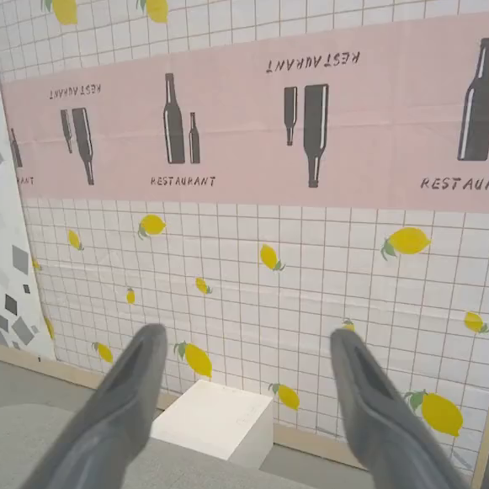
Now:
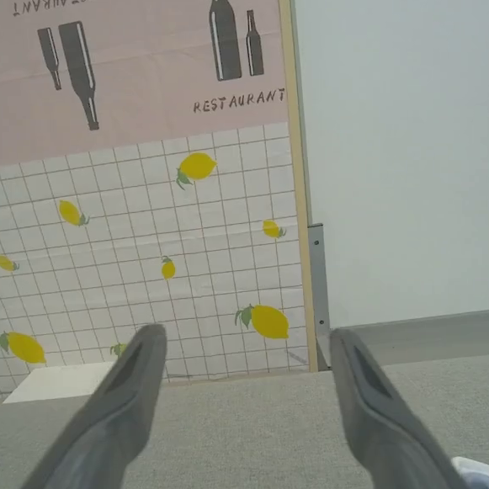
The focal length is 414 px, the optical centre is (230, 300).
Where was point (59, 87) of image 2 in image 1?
[290, 143]
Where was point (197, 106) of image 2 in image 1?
[425, 182]
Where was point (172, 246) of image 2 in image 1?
[358, 311]
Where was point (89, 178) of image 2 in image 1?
[295, 230]
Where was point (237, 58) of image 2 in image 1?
[487, 140]
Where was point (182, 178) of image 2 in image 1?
[388, 249]
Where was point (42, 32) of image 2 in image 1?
[288, 90]
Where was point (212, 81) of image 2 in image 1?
[450, 159]
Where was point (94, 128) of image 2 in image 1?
[313, 186]
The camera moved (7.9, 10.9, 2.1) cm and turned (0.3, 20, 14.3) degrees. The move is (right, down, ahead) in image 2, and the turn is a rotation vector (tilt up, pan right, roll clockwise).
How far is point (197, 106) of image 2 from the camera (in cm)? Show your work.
In image 1: (425, 182)
Lens distortion: small
Without the rotation = (425, 182) rotated by (-0.3, -20, -14.3) degrees = (238, 170)
Parallax in y = 170 - 106 = 64 px
Pixels from centre = 170 - 300 = -130 px
Depth = (focal length * move down - pixels from centre * move ahead) / parallax = (414 * 10.9 - (-130) * 2.1) / 64 = (4512.6 - (-273)) / 64 = 4785.6 / 64 = 74.8 cm
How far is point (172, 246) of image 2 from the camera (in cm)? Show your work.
In image 1: (358, 311)
Lens distortion: small
Without the rotation = (358, 311) rotated by (-0.3, -20, -14.3) degrees = (210, 300)
Parallax in y = 300 - 246 = 54 px
Pixels from centre = 300 - 300 = 0 px
Depth = (focal length * move down - pixels from centre * move ahead) / parallax = (414 * 10.9 - 0 * 2.1) / 54 = (4512.6 - 0) / 54 = 4512.6 / 54 = 83.6 cm
